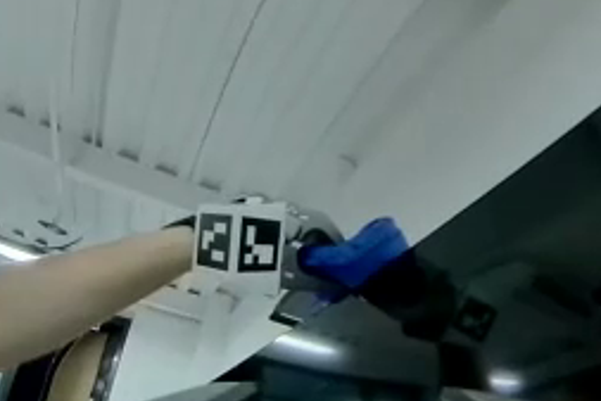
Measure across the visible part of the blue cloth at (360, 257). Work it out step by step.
Physical span ~ 12.9 cm
Edge pixels: (310, 277), (405, 240)
Span in pixels = sqrt((405 - 310)**2 + (277 - 240)**2) = 102 px
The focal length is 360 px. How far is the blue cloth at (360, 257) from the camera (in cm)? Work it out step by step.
Distance = focal length * physical span / span in pixels = 360 * 12.9 / 102 = 45.5 cm
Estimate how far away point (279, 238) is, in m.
0.358
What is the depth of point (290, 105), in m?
1.631
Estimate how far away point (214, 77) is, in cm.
150.1
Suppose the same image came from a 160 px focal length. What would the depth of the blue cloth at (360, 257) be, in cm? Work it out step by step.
Distance = focal length * physical span / span in pixels = 160 * 12.9 / 102 = 20.2 cm
